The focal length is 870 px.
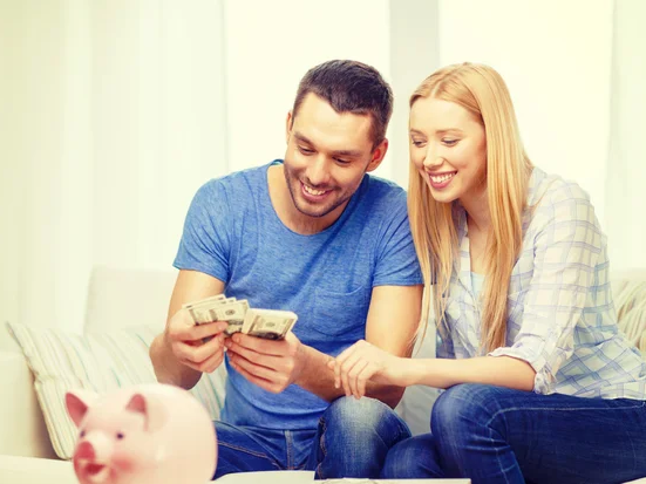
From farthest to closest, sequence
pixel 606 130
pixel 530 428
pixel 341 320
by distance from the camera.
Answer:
1. pixel 606 130
2. pixel 341 320
3. pixel 530 428

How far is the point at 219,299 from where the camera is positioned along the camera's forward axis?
1.55 meters

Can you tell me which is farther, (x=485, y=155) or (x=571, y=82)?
(x=571, y=82)

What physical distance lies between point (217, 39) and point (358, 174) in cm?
178

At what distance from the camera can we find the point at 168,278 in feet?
8.26

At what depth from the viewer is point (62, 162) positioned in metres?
3.79

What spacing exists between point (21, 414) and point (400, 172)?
1.90 meters

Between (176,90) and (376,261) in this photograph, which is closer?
(376,261)

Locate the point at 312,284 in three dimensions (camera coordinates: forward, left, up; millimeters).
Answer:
(2090, 25, -101)

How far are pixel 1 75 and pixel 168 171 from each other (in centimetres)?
89

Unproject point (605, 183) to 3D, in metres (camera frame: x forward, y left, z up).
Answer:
(3.41, -1.10, 0.23)

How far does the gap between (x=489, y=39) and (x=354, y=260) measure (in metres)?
1.69

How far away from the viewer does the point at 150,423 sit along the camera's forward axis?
3.74 feet

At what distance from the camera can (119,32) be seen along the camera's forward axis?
147 inches

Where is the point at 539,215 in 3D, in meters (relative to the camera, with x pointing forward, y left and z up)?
(1.82, -0.45, 0.06)

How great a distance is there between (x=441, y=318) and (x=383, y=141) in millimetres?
461

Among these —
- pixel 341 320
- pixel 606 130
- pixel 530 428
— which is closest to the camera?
pixel 530 428

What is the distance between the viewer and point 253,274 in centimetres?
209

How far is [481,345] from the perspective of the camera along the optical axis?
1902mm

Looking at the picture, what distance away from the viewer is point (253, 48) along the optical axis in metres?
3.56

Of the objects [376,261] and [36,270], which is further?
[36,270]

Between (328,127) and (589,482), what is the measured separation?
36.7 inches

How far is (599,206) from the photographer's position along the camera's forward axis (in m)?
3.44
